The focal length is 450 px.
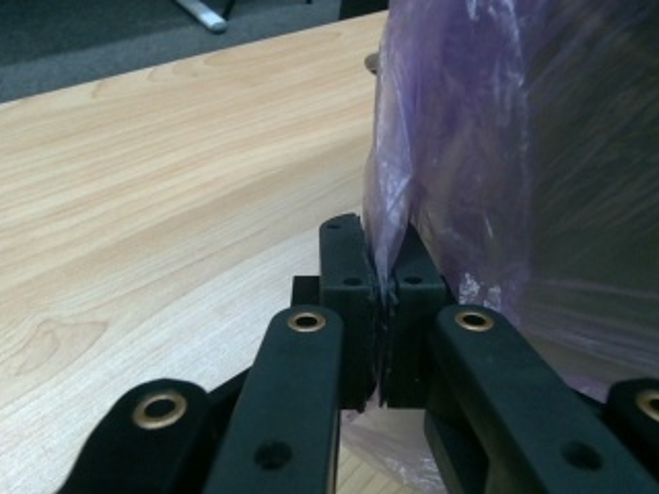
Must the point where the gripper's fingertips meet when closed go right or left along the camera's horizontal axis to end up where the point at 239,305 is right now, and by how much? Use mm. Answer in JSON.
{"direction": "left", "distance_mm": 52}

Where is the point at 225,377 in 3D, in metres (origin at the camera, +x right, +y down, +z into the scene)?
(-0.045, 0.057, 0.193)

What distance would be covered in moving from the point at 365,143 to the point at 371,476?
21.5 centimetres

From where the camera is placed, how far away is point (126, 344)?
0.20m

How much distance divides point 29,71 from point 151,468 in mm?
1654

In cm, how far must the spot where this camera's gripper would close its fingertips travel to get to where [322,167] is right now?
18.7

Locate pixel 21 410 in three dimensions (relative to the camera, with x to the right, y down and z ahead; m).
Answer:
(-0.120, 0.064, 0.173)

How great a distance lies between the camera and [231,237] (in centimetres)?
24.2

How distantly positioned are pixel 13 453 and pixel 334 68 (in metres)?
0.33

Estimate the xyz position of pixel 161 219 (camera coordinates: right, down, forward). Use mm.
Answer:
(-91, -15, 243)

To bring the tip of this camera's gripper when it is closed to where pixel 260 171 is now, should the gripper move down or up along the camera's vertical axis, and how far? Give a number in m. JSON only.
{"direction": "up", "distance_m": 0.054}

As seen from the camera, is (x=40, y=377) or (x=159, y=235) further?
(x=159, y=235)

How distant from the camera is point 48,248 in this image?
22.0cm

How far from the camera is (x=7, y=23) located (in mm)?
1466

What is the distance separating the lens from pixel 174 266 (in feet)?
0.74

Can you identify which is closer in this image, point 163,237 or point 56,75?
point 163,237

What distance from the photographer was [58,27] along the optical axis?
1498 millimetres

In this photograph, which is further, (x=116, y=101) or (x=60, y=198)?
(x=116, y=101)

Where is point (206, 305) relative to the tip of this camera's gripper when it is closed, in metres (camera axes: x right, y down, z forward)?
(-0.068, 0.021, 0.100)

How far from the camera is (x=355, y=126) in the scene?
12.83 inches

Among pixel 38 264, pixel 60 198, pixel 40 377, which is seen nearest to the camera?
pixel 40 377

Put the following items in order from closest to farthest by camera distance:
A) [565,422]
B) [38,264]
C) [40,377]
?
[565,422]
[40,377]
[38,264]

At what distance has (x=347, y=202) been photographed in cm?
27.4

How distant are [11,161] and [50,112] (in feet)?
0.16

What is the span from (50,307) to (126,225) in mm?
56

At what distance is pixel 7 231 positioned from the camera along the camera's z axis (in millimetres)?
223

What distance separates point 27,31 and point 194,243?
1.68 metres
